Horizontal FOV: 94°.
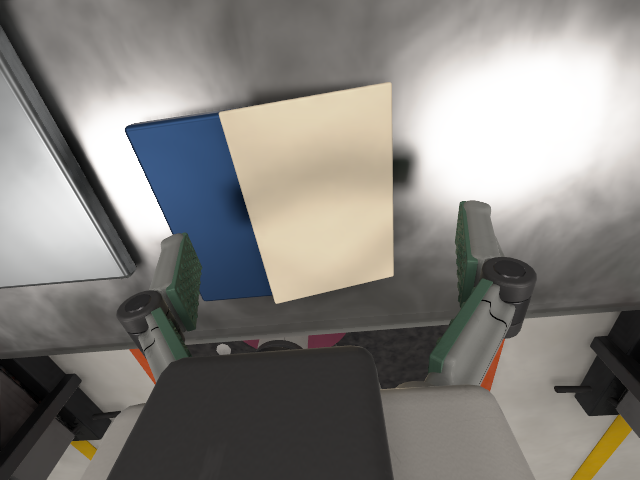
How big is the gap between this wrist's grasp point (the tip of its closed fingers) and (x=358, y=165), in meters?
0.049

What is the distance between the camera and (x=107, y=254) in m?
0.203

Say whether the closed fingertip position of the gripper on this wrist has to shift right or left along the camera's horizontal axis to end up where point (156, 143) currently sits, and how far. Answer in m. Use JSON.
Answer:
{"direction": "left", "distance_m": 0.090}

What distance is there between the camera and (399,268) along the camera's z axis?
0.724ft

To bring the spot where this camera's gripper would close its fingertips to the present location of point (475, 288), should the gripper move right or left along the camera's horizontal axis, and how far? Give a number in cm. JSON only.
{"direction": "right", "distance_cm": 4.9}

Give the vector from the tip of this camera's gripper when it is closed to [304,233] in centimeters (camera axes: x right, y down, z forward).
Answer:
(-1.0, -0.2, 3.0)

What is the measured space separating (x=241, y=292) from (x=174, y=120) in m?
0.122

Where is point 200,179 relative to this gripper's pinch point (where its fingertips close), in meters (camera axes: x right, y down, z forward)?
(-0.071, -0.034, 0.016)

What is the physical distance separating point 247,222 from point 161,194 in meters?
0.053

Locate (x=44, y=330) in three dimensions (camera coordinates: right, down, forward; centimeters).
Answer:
(-24.7, 8.1, 26.6)

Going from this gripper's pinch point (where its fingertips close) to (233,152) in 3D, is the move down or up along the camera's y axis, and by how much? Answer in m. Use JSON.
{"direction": "up", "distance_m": 0.044}

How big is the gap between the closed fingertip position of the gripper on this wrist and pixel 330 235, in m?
0.035

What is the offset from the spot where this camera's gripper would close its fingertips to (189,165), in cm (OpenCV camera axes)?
(-7.5, -4.1, 1.1)

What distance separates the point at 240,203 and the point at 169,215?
47mm

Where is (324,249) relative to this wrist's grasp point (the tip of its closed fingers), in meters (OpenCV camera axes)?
(0.003, 0.008, 0.039)

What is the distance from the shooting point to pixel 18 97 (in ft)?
0.498

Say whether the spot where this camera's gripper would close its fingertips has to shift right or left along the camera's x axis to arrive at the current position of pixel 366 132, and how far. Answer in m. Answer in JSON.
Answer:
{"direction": "right", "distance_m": 0.025}

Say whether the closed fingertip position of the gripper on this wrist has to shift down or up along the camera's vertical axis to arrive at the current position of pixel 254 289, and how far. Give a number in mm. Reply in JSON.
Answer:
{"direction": "down", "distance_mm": 38}

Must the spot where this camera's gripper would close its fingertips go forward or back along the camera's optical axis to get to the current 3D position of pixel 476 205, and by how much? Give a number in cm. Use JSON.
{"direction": "back", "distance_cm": 2.2}

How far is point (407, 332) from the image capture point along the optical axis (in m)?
1.476
